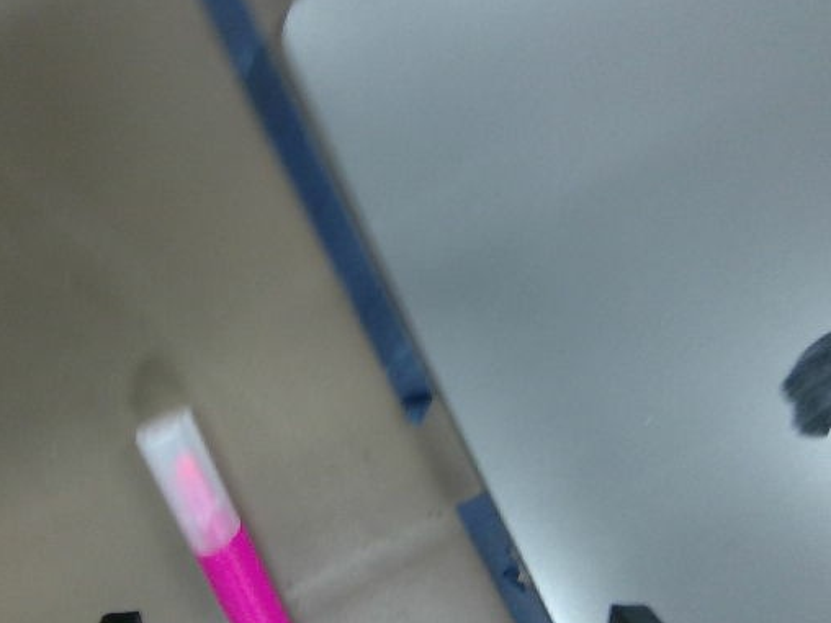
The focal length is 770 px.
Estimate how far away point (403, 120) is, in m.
0.179
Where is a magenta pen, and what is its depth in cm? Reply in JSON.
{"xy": [170, 443], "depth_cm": 20.3}
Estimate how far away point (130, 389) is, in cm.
19.8
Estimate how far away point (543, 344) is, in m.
0.200
